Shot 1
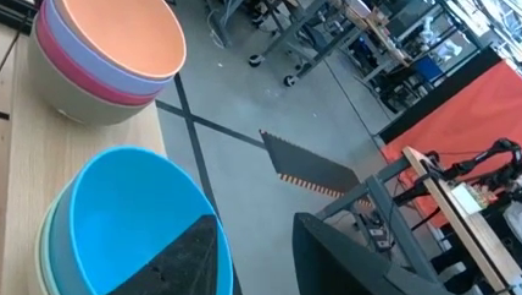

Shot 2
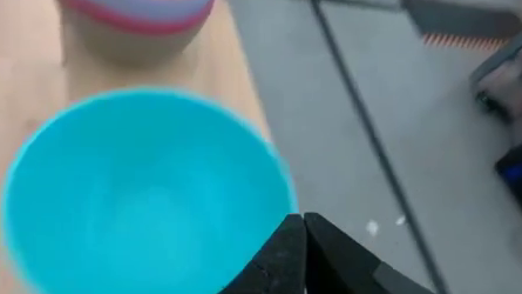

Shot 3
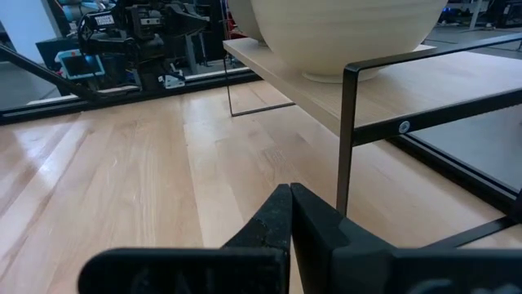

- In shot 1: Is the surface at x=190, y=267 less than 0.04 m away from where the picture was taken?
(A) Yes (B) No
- B
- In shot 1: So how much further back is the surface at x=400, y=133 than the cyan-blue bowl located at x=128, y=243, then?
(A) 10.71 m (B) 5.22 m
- B
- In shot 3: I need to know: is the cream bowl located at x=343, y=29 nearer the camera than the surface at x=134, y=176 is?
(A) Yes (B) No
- A
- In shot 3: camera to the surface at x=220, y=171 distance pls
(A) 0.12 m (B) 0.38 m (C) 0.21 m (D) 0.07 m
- B
